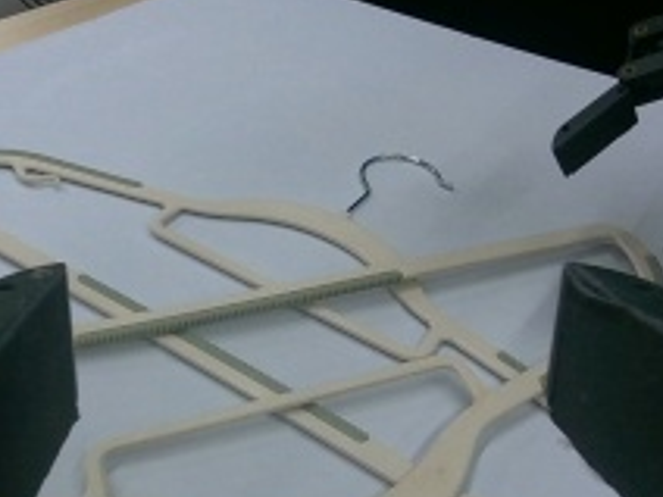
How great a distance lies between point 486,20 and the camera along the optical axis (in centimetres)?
101.6

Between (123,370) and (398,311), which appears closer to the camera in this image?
(123,370)

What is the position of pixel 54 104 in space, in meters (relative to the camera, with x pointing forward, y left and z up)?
(0.425, 0.180, 0.094)

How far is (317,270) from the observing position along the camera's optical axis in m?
0.337

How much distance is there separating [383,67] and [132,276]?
286mm

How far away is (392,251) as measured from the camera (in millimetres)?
354

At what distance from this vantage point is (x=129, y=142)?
0.403 meters

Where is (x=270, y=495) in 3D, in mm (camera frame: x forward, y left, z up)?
(239, 22, -88)

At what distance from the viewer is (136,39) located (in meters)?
0.510

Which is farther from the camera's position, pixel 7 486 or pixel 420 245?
pixel 420 245

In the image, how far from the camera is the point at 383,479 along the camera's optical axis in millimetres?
251

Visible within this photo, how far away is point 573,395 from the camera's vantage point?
0.318 feet

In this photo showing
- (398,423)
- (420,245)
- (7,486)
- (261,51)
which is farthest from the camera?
(261,51)

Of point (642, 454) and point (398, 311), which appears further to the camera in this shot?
point (398, 311)

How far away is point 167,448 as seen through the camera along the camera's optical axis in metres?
0.247

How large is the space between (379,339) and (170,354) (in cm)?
9.2

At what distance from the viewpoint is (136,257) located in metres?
0.326

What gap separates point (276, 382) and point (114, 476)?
7.5 cm

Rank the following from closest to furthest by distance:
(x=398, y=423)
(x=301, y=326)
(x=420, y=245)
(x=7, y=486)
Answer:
1. (x=7, y=486)
2. (x=398, y=423)
3. (x=301, y=326)
4. (x=420, y=245)

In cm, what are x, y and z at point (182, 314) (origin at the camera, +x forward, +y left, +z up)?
(29.3, 6.6, -2.9)

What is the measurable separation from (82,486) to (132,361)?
5.9 cm

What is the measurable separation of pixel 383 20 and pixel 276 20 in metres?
0.092

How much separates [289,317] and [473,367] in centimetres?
8.3
